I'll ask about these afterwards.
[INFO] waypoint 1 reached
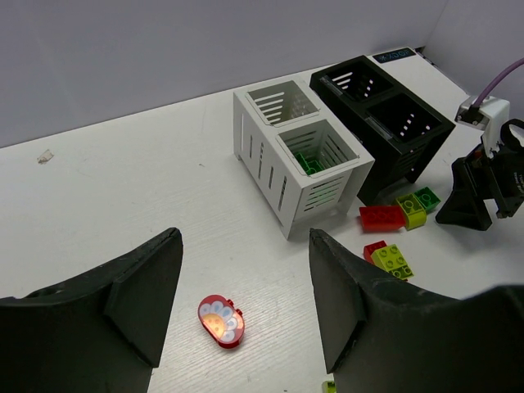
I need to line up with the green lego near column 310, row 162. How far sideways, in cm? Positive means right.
8.7
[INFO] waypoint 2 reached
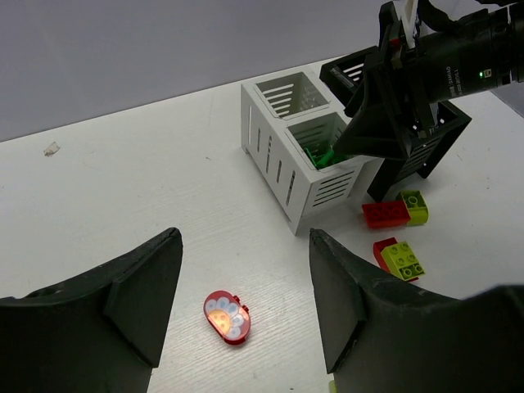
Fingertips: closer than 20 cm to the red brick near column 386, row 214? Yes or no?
no
